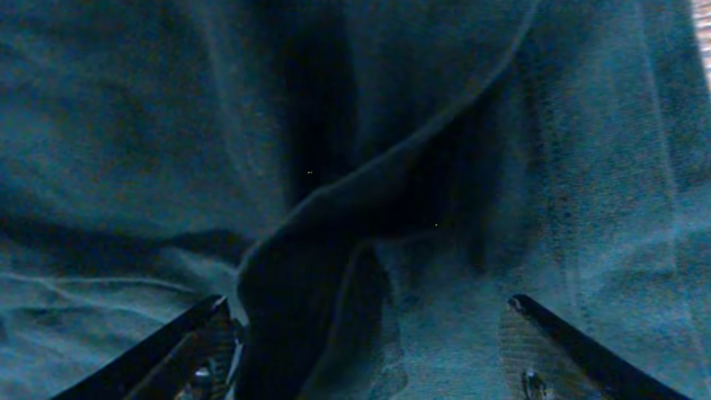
<question>Along the approach direction, how far is the fabric at pixel (362, 126) past the fingertips? Answer in cm. Round it. Tell me briefly.</question>
<answer>3 cm.</answer>
<question>On the wrist camera, does the arm need to shift up or down to be pointed dead at the fabric at pixel (362, 126)? Tell me briefly.</question>
<answer>Camera frame says up.</answer>
